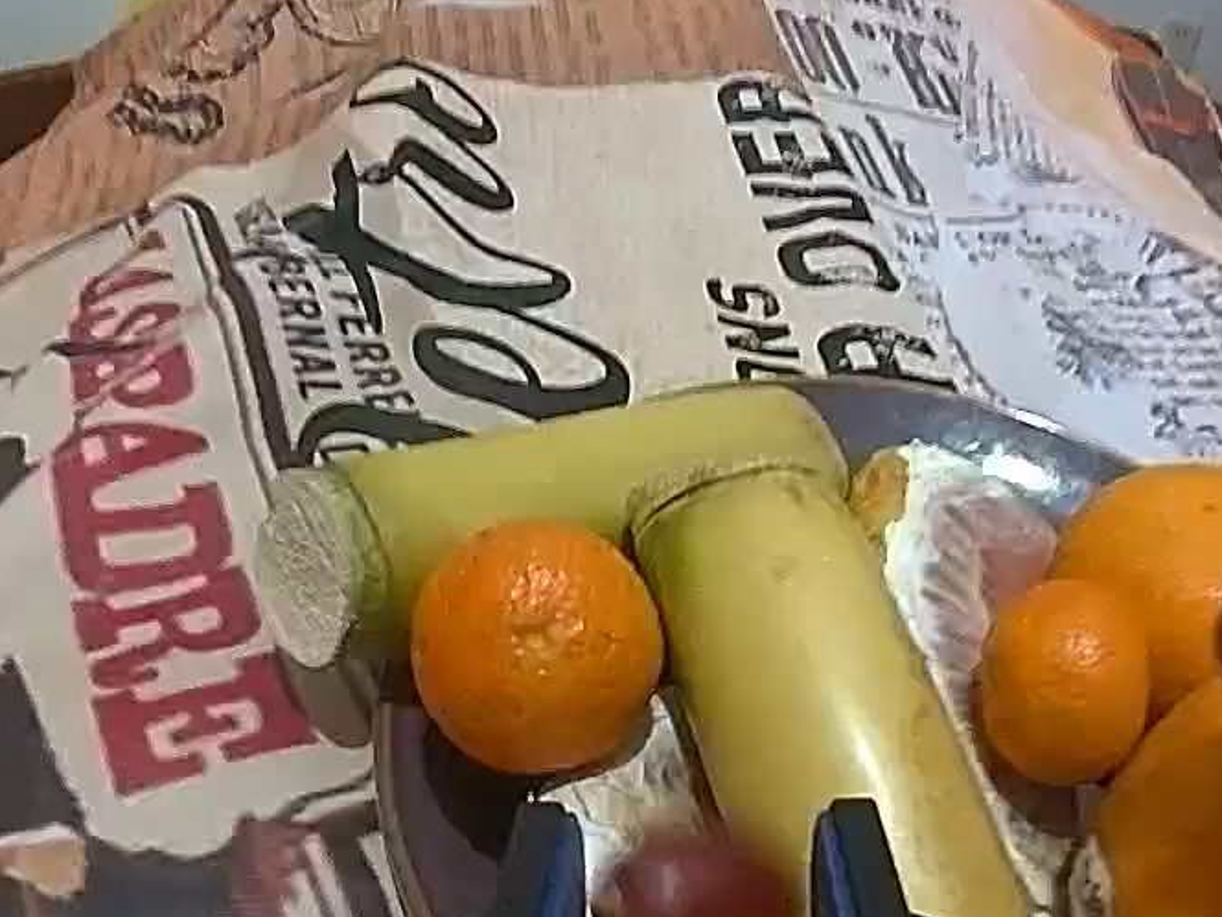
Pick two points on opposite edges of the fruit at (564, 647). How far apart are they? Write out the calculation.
Real size ≈ 3.6 cm
Endpoints: (411, 647), (661, 647)
Apparent size = 661 - 411 = 250 px
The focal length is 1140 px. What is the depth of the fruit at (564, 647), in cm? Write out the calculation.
Depth = focal length × real size / apparent size = 1140 × 3.6 / 250 = 16.4 cm
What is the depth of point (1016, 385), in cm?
32.1
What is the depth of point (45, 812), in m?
0.162
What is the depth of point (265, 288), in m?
0.274
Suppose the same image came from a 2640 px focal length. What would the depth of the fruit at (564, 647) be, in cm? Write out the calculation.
Depth = focal length × real size / apparent size = 2640 × 3.6 / 250 = 38.0 cm
